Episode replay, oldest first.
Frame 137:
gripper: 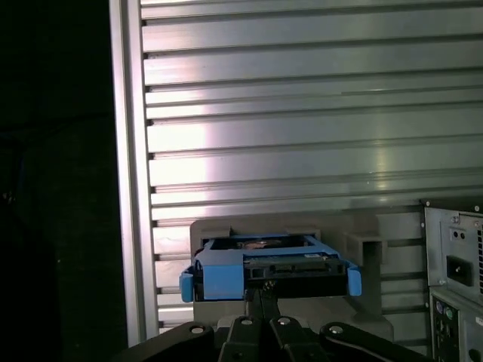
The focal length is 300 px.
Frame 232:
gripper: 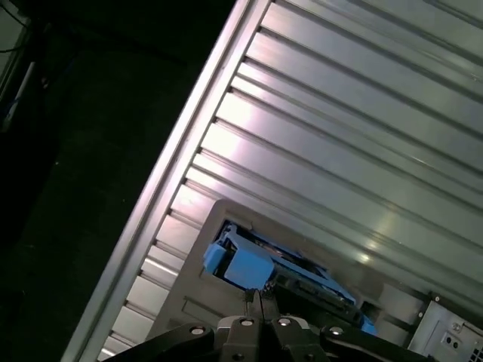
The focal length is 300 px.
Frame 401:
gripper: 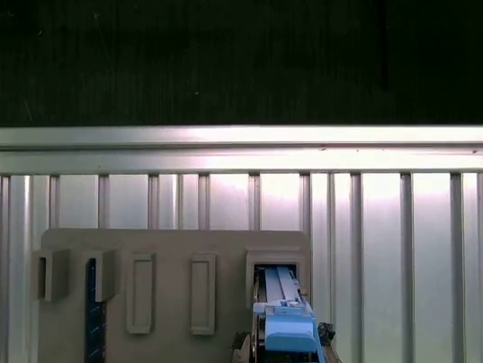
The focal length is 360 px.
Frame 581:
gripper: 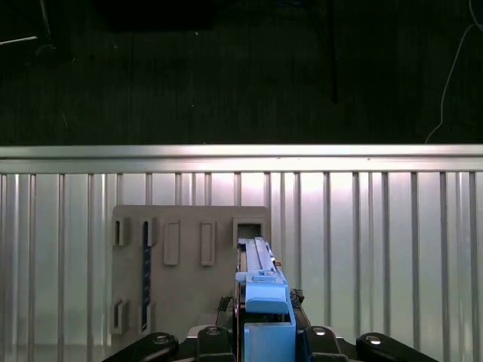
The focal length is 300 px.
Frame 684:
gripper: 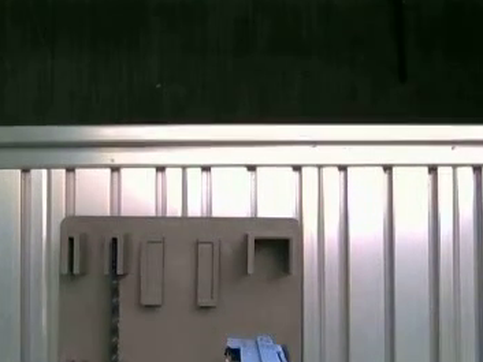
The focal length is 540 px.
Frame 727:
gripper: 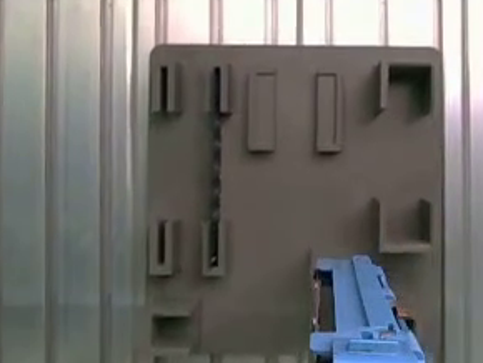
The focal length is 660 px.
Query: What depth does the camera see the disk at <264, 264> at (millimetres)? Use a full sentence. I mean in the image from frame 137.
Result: Relative to the camera, the disk at <264, 264> sits at a depth of 198mm.
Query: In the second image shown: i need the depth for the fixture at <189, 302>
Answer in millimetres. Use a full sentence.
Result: Seen from the camera, the fixture at <189, 302> lies at a depth of 329mm.
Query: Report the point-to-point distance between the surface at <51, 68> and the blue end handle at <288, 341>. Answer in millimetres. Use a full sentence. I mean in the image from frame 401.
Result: Measured point to point, the surface at <51, 68> and the blue end handle at <288, 341> are 1267mm apart.
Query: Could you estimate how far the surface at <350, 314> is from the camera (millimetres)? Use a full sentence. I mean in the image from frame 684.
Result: From the lens, the surface at <350, 314> is about 460mm away.
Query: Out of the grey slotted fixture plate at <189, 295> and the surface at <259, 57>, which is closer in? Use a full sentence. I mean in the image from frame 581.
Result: The nearer to the camera, of the grey slotted fixture plate at <189, 295> and the surface at <259, 57>, is the grey slotted fixture plate at <189, 295>.
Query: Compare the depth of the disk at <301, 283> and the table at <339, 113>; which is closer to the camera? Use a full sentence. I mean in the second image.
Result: The nearer to the camera, of the disk at <301, 283> and the table at <339, 113>, is the disk.
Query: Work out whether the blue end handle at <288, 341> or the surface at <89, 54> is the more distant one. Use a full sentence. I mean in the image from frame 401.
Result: Measured from the camera, the farther of the blue end handle at <288, 341> and the surface at <89, 54> is the surface at <89, 54>.
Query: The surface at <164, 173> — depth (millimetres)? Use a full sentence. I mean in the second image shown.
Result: The surface at <164, 173> appears at a camera distance of 348mm.
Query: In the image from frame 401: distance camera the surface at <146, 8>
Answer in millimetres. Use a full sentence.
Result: The picture puts the surface at <146, 8> at a depth of 1142mm.
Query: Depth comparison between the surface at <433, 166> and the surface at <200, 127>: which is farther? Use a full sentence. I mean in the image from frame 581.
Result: Of the surface at <433, 166> and the surface at <200, 127>, the more distant from the viewpoint is the surface at <200, 127>.
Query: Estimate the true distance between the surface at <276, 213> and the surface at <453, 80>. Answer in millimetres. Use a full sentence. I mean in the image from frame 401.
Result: The surface at <276, 213> and the surface at <453, 80> are 1076mm apart.
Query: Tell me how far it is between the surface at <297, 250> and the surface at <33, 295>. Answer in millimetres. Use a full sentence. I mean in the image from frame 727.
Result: Taking depth into account, the surface at <297, 250> and the surface at <33, 295> are 191mm apart.
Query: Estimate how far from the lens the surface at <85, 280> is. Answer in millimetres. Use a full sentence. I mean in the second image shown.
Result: The picture puts the surface at <85, 280> at a depth of 1160mm.
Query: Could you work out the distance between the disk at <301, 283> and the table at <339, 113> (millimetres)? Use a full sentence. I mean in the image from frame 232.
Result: The direct distance between the disk at <301, 283> and the table at <339, 113> works out to 224mm.
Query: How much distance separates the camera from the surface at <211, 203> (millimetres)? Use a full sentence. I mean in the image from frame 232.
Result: The z-distance from the camera to the surface at <211, 203> is 346mm.
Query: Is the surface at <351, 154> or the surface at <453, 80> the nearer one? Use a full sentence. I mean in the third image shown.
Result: The surface at <351, 154> and the surface at <453, 80> differ in depth, and the closer of them is the surface at <351, 154>.
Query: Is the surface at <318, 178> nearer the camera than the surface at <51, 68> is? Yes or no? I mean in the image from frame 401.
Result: yes
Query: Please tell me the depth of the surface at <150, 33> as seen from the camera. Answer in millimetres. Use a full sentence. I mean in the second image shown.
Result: The camera sees the surface at <150, 33> at a depth of 1162mm.
